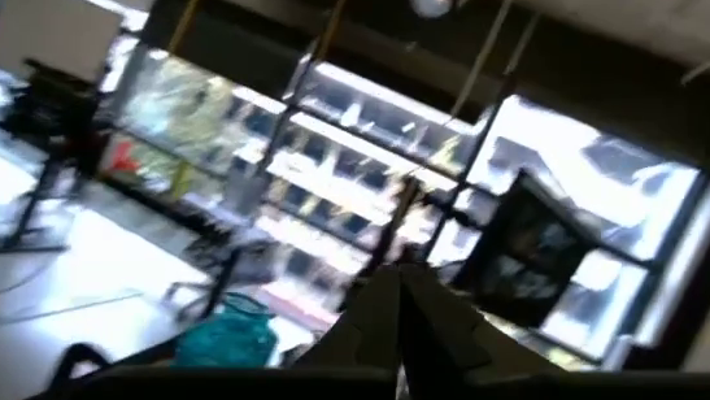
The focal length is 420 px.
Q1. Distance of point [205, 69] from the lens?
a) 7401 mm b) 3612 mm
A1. b

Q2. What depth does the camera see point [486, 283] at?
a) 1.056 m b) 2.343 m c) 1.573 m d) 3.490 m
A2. a

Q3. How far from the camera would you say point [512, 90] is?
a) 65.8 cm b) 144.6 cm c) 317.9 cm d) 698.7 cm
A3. c

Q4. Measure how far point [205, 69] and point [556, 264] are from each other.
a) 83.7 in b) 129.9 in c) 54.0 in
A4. b

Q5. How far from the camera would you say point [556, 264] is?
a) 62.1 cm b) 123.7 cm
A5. b

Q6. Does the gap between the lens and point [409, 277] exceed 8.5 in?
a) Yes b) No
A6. b

